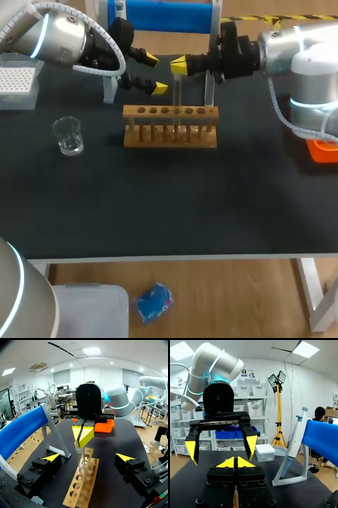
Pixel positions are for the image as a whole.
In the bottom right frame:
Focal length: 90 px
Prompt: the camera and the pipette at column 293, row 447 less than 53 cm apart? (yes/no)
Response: Yes

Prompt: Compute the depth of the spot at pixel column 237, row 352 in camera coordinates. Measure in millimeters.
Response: 1817 mm

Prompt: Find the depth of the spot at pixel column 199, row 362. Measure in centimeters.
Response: 20.9 cm

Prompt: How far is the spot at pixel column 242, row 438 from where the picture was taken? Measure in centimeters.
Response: 179.3 cm

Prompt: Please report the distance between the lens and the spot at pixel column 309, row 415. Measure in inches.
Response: 102.2 in

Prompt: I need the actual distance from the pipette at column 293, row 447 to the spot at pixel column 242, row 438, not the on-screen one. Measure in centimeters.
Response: 160.8 cm

